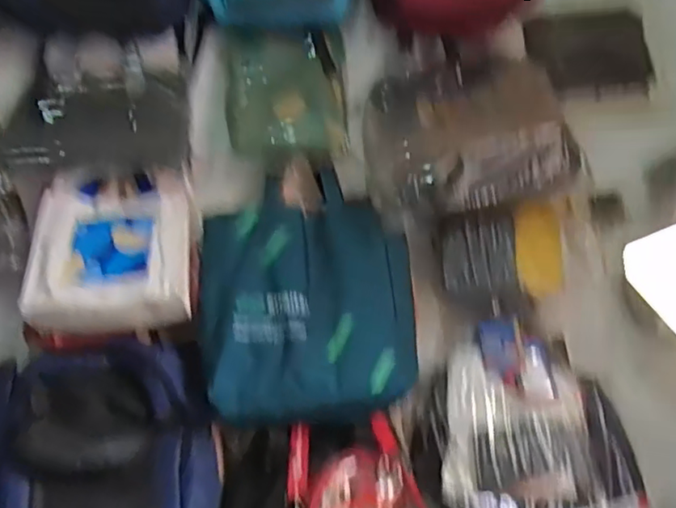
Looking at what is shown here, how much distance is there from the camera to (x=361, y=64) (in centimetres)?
136.4

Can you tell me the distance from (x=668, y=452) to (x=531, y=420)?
0.342 meters

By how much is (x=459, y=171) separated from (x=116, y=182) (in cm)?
70.9

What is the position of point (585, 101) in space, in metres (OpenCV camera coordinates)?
(0.582, -0.358, 1.405)

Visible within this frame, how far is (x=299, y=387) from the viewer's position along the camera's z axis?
1029 millimetres

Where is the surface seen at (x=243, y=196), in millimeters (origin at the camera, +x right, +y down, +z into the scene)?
(-195, -120, 1241)

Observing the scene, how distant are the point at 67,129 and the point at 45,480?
28.73 inches

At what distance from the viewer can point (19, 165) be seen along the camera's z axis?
49.91 inches

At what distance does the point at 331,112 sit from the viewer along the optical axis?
1257mm

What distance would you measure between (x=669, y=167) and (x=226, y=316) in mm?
956

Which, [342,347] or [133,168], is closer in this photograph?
[342,347]

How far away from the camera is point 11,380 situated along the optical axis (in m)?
1.171

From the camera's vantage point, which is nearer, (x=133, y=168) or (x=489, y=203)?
(x=489, y=203)

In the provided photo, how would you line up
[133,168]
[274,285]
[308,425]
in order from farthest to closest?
[133,168]
[274,285]
[308,425]

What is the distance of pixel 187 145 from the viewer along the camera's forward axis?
1.299 meters

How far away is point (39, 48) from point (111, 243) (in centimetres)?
48.1

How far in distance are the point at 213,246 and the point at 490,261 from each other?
21.68 inches

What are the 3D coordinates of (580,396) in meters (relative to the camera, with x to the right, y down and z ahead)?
(0.457, 0.268, 1.125)

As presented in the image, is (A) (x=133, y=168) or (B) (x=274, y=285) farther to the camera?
(A) (x=133, y=168)

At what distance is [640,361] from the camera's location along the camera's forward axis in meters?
1.219

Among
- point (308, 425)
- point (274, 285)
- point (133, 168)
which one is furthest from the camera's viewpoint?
point (133, 168)

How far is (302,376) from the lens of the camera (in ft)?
3.398

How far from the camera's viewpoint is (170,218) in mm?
1181
